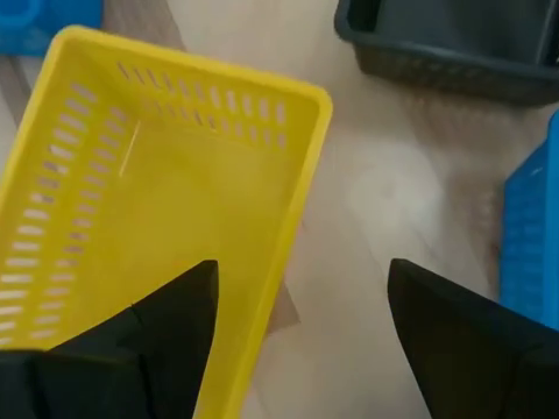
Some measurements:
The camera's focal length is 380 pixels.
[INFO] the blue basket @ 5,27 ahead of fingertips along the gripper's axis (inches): 3.2
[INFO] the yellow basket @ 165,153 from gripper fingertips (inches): 4.7
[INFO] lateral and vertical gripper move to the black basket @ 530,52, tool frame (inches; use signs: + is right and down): [4.6, -2.6]
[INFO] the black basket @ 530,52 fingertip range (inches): 6.7
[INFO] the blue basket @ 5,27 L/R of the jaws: left
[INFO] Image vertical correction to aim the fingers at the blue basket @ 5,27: up
